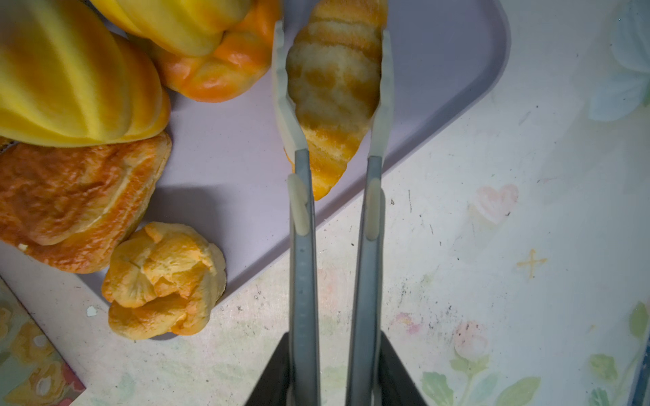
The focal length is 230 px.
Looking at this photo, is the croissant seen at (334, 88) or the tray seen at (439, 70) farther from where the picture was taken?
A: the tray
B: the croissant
A
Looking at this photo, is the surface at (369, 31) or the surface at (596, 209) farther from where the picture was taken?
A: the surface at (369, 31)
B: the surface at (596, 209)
B
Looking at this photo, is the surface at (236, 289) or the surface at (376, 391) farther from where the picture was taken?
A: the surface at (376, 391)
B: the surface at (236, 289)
B
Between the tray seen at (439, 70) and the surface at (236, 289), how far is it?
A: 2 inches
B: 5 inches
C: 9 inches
C
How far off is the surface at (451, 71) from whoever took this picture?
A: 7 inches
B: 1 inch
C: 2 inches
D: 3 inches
A
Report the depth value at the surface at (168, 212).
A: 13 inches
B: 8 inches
B
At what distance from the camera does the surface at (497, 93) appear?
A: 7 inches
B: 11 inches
A
